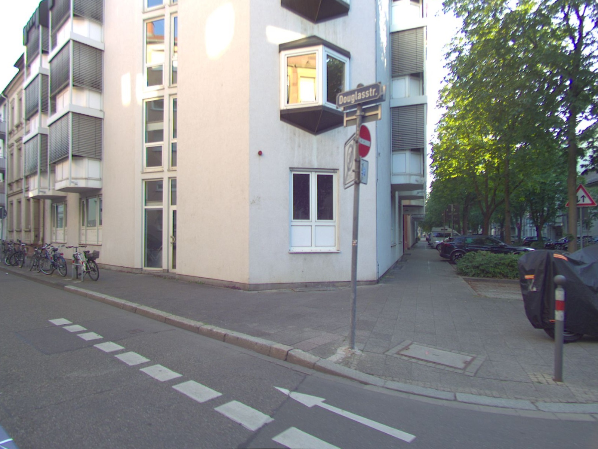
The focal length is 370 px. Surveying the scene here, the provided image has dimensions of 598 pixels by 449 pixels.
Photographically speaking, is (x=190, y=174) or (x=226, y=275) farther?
(x=190, y=174)

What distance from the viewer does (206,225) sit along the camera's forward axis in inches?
403

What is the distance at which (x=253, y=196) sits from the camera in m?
9.16

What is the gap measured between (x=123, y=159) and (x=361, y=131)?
38.4 ft

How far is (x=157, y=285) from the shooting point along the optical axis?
10304mm

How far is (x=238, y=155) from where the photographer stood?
9.43m

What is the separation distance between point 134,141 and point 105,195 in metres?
3.21

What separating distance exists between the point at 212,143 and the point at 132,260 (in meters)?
5.84

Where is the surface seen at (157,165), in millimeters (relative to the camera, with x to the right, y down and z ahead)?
(-6069, -2444, 15561)

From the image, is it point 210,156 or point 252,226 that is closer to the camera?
point 252,226

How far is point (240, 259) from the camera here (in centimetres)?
929

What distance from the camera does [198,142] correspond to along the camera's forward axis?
1064 centimetres

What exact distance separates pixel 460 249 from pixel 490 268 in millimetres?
7647

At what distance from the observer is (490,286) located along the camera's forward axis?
11.4 meters

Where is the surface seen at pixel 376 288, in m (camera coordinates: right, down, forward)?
(1.96, 1.57, 9.65)

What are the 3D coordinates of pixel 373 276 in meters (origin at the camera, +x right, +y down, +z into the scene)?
(1.94, 1.34, 10.02)

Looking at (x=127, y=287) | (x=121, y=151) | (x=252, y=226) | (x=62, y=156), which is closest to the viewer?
(x=252, y=226)

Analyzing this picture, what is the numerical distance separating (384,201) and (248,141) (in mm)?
5087

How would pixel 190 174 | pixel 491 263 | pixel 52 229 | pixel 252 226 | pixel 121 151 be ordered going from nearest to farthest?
pixel 252 226
pixel 190 174
pixel 491 263
pixel 121 151
pixel 52 229

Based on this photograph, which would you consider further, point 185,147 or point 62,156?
point 62,156

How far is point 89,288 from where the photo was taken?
10.1m

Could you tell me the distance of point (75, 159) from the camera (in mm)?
14685

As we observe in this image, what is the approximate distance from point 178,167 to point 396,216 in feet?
32.7
